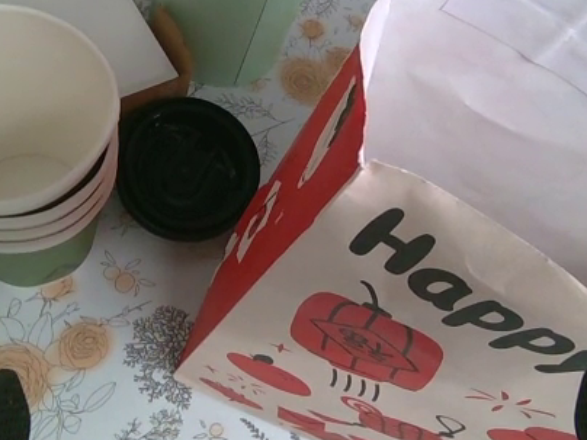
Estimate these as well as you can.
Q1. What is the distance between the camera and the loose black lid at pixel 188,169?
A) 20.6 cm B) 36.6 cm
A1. B)

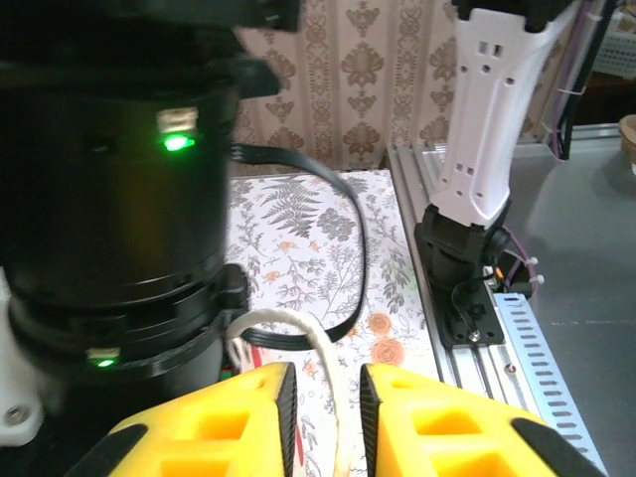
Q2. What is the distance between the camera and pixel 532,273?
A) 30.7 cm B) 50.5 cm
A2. B)

